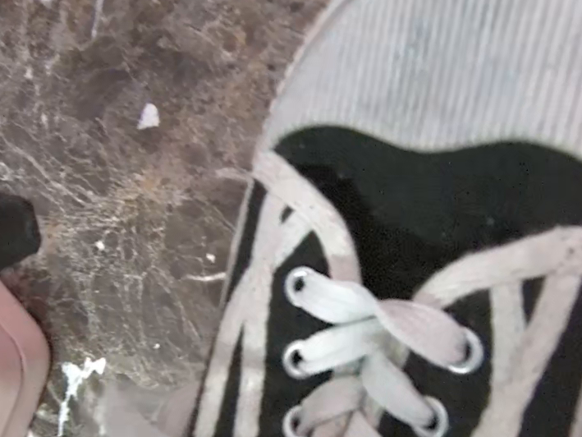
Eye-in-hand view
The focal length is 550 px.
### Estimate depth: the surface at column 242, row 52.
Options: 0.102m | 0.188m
0.188m

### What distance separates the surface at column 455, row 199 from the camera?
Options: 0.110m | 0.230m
0.110m

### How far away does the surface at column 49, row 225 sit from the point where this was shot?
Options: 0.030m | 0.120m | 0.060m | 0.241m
0.241m

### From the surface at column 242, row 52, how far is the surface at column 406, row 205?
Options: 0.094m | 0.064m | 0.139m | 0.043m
0.094m

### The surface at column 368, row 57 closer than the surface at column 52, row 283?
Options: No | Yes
Yes

